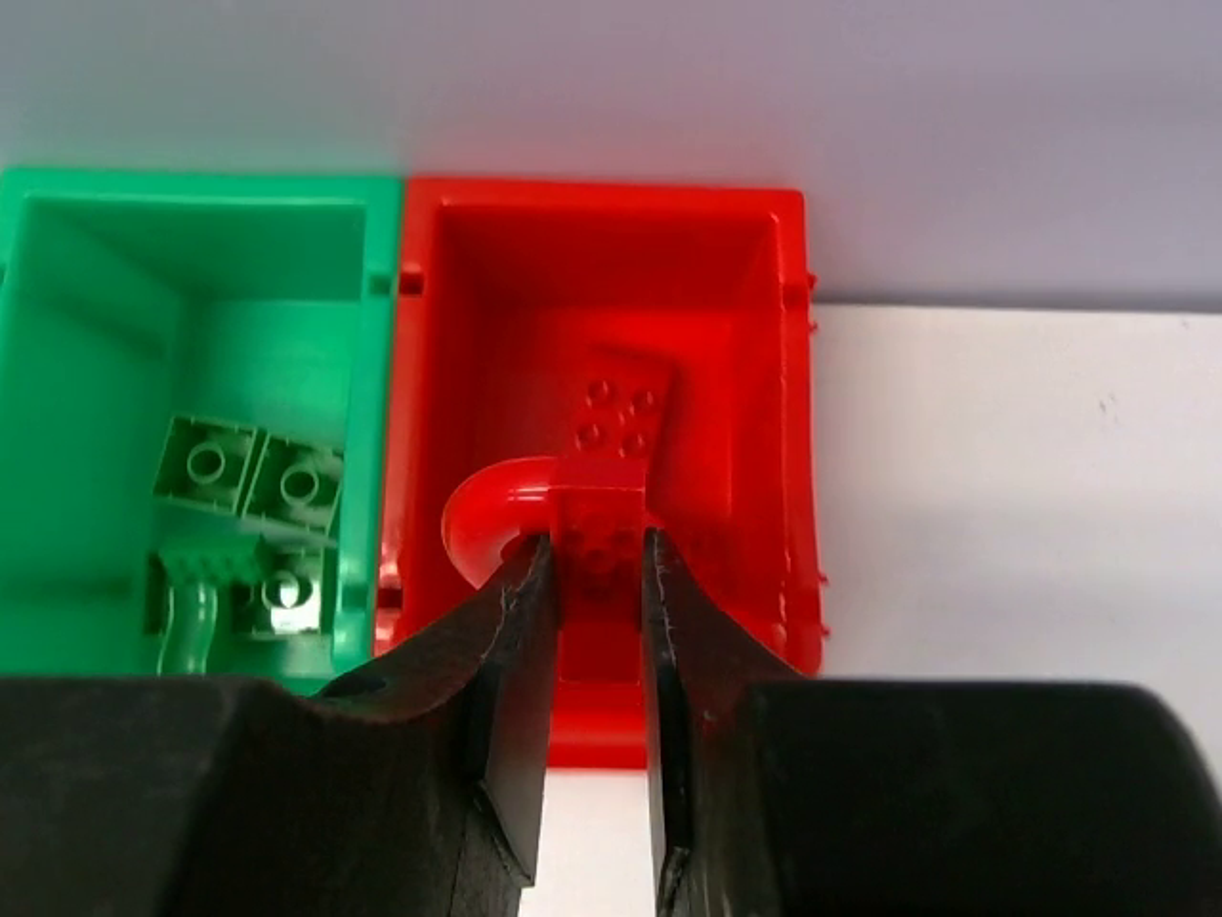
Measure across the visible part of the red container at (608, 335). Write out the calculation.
True size ≈ 17.7 cm
Edges: (595, 764), (616, 186)
Size in pixels = √((616 - 595)² + (764 - 186)²) = 578 px
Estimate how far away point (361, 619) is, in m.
0.20
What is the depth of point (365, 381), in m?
0.21
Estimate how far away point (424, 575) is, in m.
0.21
